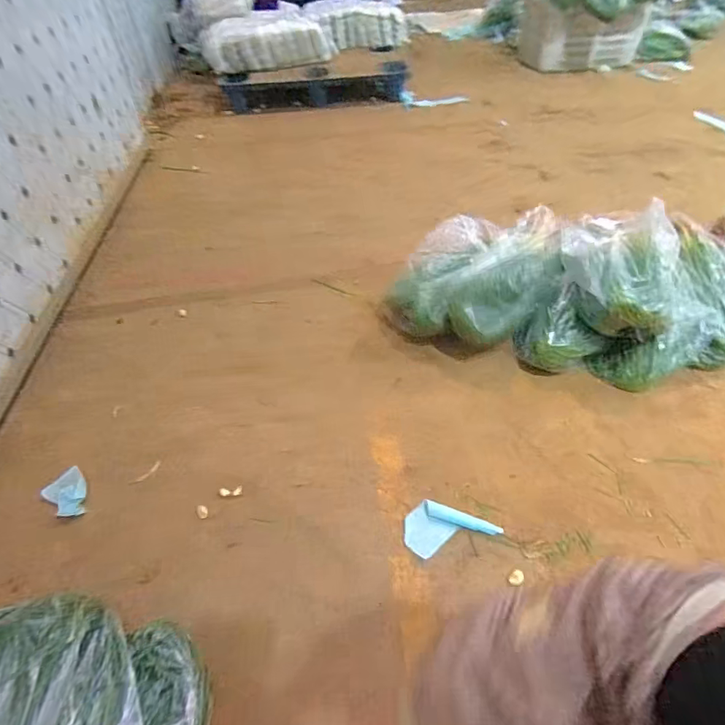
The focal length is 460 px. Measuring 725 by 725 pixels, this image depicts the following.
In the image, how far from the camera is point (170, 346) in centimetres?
112.4

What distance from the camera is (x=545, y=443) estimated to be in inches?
34.69

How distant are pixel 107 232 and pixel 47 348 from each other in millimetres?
573

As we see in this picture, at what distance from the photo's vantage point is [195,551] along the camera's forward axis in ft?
2.457

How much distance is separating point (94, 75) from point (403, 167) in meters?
1.085

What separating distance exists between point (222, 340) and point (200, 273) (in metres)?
0.321

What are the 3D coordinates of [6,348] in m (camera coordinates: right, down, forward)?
(-0.741, -0.029, 0.956)

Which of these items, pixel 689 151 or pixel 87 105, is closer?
pixel 87 105

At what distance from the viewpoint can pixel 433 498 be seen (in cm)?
80.8

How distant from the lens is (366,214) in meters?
1.646

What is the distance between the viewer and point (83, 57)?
1.408m

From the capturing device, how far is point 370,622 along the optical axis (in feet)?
2.215

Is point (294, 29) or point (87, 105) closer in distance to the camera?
point (87, 105)

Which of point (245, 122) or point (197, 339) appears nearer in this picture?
point (197, 339)

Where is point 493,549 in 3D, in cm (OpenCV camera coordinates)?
(21.1, 30.2, 73.9)

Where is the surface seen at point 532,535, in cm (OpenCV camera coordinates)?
(28.1, 28.5, 75.8)

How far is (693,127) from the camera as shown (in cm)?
200.1

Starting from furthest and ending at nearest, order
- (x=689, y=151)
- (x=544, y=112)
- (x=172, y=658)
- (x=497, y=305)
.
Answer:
(x=544, y=112) → (x=689, y=151) → (x=497, y=305) → (x=172, y=658)

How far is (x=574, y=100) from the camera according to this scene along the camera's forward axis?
2.188 metres

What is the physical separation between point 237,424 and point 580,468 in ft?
2.174

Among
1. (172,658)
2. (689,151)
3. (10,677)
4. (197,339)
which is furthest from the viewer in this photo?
(689,151)

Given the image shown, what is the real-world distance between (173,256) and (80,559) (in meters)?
0.916

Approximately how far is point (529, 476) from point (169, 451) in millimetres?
686
